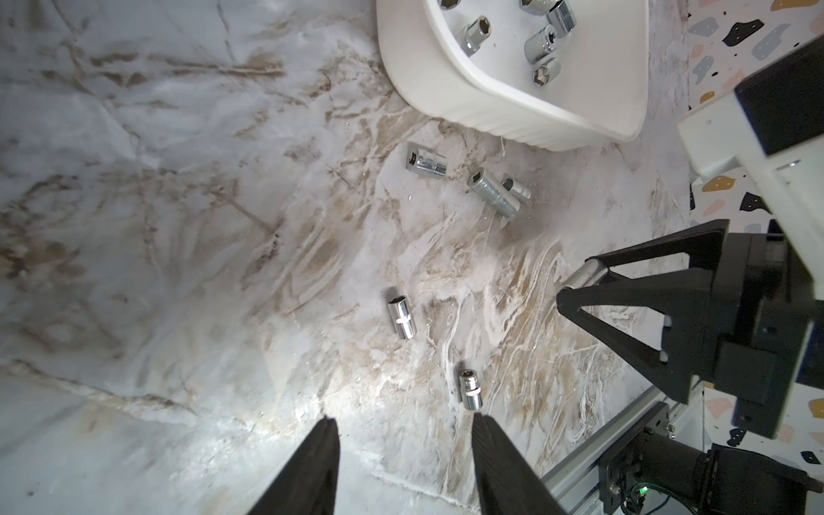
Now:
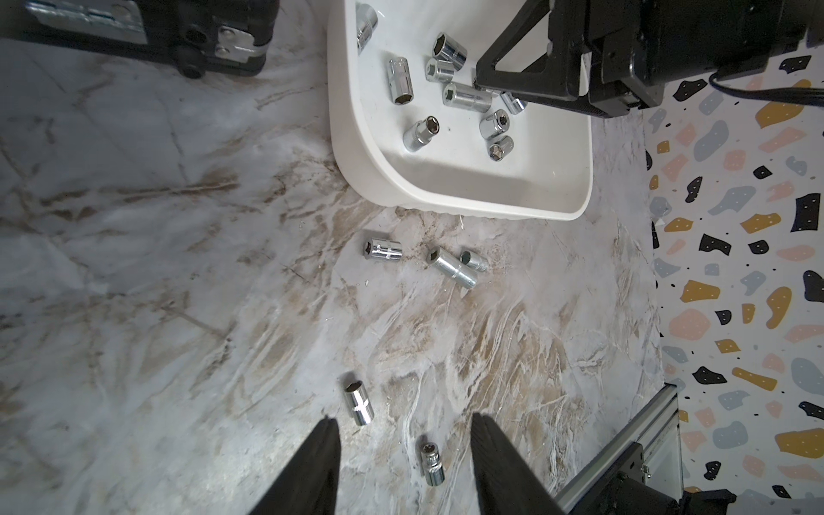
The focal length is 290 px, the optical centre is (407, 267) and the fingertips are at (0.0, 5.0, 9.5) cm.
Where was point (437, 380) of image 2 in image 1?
[476, 309]
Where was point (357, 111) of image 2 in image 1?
out of view
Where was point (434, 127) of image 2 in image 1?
[485, 29]
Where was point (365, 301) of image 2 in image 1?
[408, 217]
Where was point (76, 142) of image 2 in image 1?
[125, 2]
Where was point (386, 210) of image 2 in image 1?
[429, 123]
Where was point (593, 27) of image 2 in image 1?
out of view
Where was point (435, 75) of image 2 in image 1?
out of view
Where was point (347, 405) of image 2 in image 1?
[391, 318]
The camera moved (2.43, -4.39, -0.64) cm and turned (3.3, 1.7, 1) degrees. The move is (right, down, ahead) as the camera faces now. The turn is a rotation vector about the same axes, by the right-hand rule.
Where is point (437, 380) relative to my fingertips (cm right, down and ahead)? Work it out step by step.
In image 1: (476, 309)
Lens distortion: small, but non-square pixels can throw off triangulation
Estimated depth: about 24.3 cm
Right of the camera: about 2.6 cm
Down from the camera: about 8.8 cm
Offset = (right, down, depth) - fingertips = (2.6, 8.8, 24.3) - (0.0, 5.0, 9.5) = (2.6, 3.8, 14.8) cm
If I closed now, would that point be between the fingertips? no
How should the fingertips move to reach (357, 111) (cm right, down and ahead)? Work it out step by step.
In image 1: out of view, so can't triangulate
Estimated depth: about 14.0 cm
Right of the camera: about -2.4 cm
Down from the camera: about -7.1 cm
Offset = (right, down, depth) - fingertips = (-2.4, -7.1, 14.0) - (0.0, 5.0, 9.5) = (-2.4, -12.1, 4.5) cm
If I closed now, would that point be between the fingertips? no
